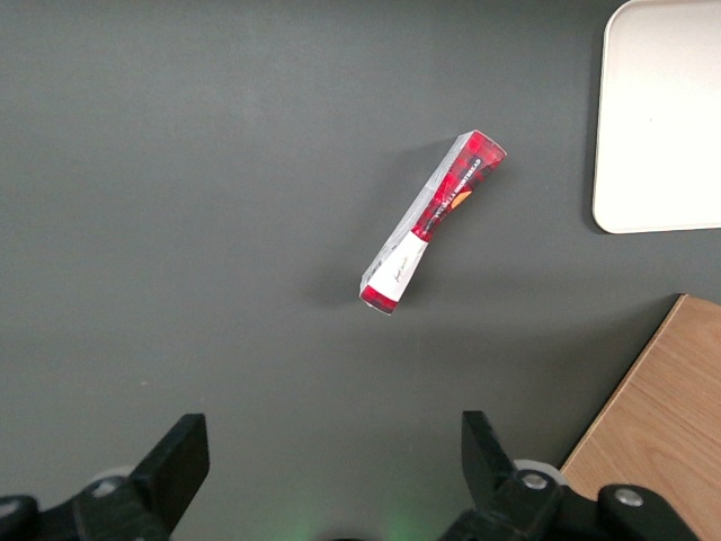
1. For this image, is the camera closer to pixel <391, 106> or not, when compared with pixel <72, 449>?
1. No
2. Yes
2
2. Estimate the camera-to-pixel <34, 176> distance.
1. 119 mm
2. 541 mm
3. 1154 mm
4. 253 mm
2
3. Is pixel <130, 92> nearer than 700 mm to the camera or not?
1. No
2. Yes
2
